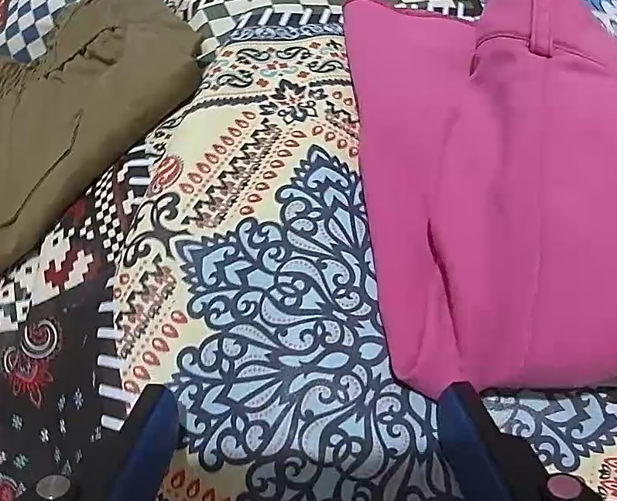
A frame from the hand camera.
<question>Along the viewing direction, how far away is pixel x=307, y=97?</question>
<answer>Depth: 7.0 inches.</answer>
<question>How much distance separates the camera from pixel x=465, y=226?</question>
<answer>It's about 4.8 inches away.</answer>
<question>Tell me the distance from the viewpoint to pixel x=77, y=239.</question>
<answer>Estimated at 7.4 inches.</answer>
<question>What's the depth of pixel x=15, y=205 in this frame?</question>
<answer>Looks like 8.0 inches.</answer>
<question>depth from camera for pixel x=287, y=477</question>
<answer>4.3 inches, roughly.</answer>
